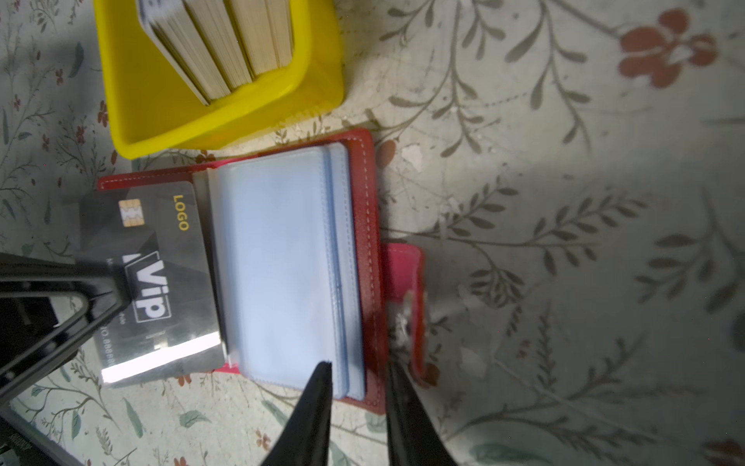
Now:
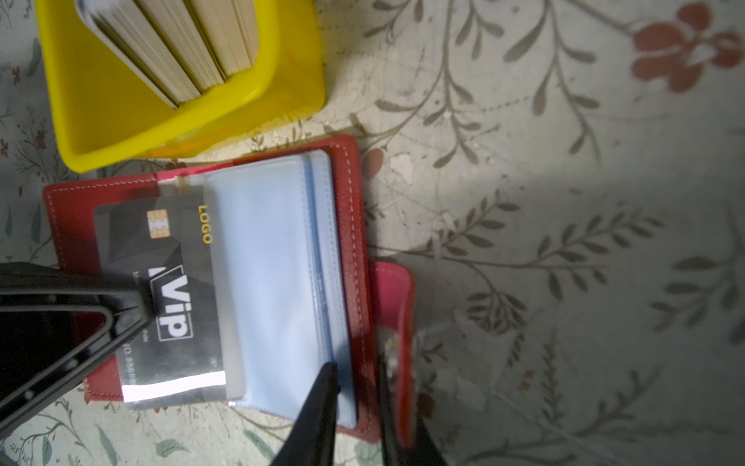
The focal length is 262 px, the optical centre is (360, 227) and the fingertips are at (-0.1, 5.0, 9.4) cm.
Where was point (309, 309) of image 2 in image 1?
[324, 286]
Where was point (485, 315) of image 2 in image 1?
[486, 290]
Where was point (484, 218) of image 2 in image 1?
[486, 201]
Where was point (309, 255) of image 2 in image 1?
[326, 237]
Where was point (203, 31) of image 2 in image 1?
[240, 36]
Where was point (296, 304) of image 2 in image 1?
[312, 282]
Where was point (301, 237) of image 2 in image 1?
[319, 221]
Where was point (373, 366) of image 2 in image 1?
[383, 340]
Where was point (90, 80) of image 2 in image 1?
[138, 79]
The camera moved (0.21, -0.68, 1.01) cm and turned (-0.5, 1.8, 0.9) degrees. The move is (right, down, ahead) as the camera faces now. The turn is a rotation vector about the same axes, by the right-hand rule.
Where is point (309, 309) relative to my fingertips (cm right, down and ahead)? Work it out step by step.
Same point in image 1: (324, 286)
Lens distortion: small
With the camera's turn undone = (324, 286) rotated by (0.5, -1.8, -0.9) degrees = (317, 285)
Disparity in y = 285 - 309 = -24 px
Pixels from centre = 285 - 227 = 58 px
Depth = (focal length × move down - pixels from centre × move ahead) / disparity = (262 × (-0.68) - 58 × 1.01) / (-24) = (-178.16 - 58.58) / (-24) = -236.74 / (-24) = 9.9 cm
Right of the camera ≈ -1.9 cm
Down from the camera ≈ 2.9 cm
From the fingertips = (right, down, depth) - fingertips = (-1.9, 2.9, 9.9) - (-0.1, 5.0, 9.4) = (-1.8, -2.1, 0.5) cm
Is that point where the fingertips would close? maybe
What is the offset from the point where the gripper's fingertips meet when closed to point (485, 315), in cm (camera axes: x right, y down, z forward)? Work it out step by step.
Same point in image 1: (486, 290)
Lens distortion: small
With the camera's turn undone = (486, 290) rotated by (0.5, -1.8, -0.9) degrees = (477, 285)
Disparity in y = 285 - 315 = -30 px
Pixels from centre = 285 - 227 = 58 px
Depth = (focal length × move down - pixels from centre × move ahead) / disparity = (262 × (-0.68) - 58 × 1.01) / (-30) = (-178.16 - 58.58) / (-30) = -236.74 / (-30) = 7.9 cm
Right of the camera ≈ 3.8 cm
Down from the camera ≈ 2.5 cm
From the fingertips = (right, down, depth) - fingertips = (3.8, 2.5, 7.9) - (-0.1, 5.0, 9.4) = (3.9, -2.5, -1.5) cm
Is that point where the fingertips would close? no
